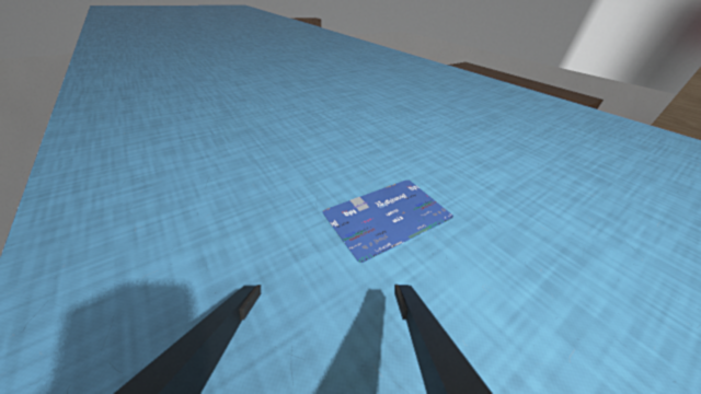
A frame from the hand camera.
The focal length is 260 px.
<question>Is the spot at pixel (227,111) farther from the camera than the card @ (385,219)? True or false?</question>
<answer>True.</answer>
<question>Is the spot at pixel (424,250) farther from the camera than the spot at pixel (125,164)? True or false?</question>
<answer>False.</answer>
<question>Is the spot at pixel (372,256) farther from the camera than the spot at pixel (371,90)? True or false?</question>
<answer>False.</answer>
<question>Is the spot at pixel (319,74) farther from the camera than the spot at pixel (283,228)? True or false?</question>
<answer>True.</answer>
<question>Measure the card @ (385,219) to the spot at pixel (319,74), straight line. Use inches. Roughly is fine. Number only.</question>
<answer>14</answer>
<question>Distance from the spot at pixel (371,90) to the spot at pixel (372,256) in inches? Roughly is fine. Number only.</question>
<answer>13</answer>
